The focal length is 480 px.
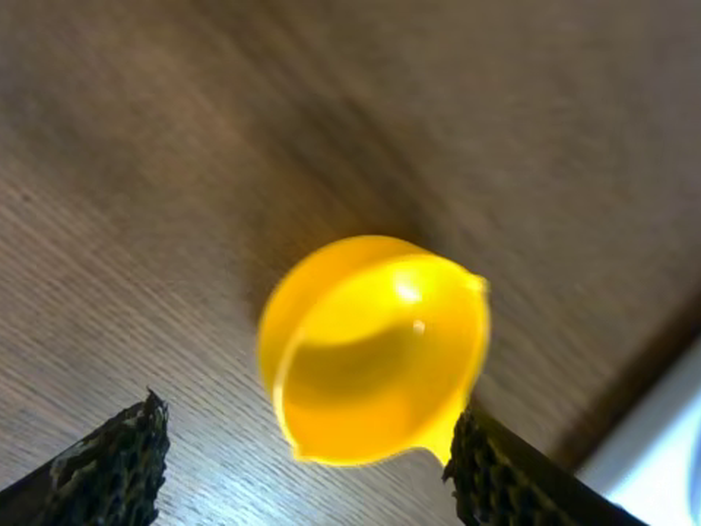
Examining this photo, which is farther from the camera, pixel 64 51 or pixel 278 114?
pixel 278 114

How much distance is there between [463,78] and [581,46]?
0.155 feet

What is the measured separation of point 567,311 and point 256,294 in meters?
0.125

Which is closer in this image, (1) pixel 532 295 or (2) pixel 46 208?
(2) pixel 46 208

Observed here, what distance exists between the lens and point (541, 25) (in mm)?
156

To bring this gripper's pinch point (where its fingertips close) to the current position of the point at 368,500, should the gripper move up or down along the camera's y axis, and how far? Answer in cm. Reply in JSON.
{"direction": "down", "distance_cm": 5.7}

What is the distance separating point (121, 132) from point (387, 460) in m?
0.144

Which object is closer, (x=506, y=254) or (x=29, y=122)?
(x=29, y=122)

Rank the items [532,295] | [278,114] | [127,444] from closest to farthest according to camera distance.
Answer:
[127,444]
[278,114]
[532,295]

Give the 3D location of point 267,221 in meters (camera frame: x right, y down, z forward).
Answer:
(-0.024, -0.012, 0.138)

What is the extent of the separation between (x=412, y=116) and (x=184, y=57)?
68 mm

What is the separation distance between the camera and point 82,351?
5.02 inches

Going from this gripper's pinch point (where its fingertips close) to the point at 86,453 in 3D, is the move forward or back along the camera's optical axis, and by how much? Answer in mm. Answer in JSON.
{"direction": "back", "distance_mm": 27}

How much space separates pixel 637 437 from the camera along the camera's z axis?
0.205m

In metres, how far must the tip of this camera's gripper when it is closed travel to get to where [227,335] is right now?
0.057

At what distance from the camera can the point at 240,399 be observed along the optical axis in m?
0.150

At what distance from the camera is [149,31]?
0.114 meters

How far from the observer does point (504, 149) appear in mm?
162

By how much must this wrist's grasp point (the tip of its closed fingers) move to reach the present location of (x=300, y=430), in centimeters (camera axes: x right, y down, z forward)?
(-0.7, 1.5, 4.2)

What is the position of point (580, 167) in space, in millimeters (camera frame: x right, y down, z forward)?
(83, -35, 177)

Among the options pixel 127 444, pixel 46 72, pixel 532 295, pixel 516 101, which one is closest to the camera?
pixel 127 444

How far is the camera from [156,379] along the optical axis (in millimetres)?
138

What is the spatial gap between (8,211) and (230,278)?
5.9 cm

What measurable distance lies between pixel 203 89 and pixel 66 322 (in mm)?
73

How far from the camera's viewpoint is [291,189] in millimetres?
138

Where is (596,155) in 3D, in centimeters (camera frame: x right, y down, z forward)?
(8.9, -3.9, 17.8)

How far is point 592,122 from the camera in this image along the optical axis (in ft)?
0.569
